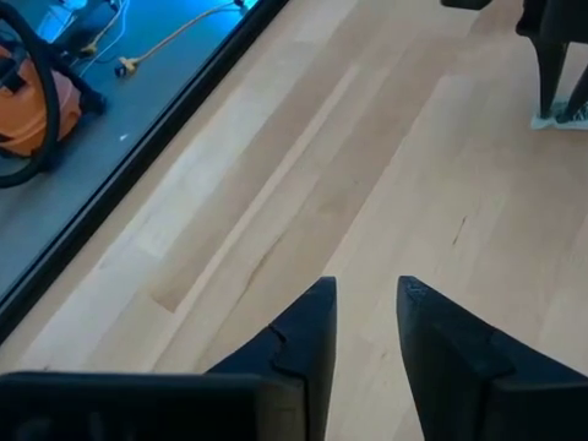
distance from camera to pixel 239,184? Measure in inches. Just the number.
14.6
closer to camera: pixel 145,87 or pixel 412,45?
pixel 412,45
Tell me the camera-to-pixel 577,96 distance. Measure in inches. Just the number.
10.4
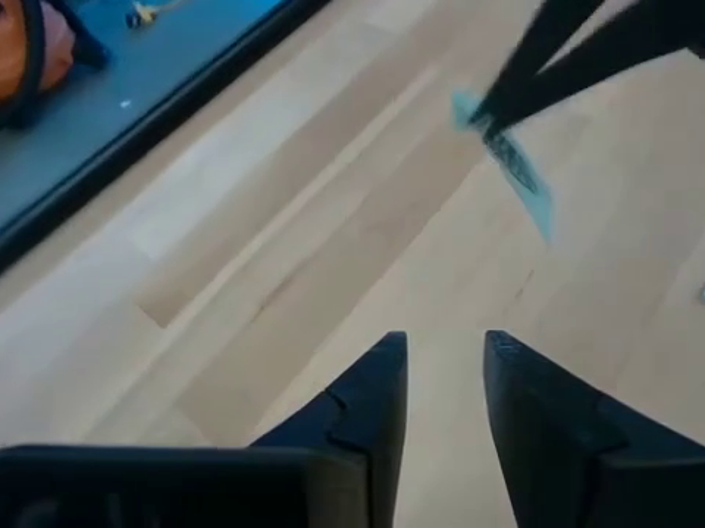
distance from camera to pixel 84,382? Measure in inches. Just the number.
12.0
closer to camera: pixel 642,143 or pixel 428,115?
pixel 642,143
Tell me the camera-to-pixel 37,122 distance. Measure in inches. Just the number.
83.3
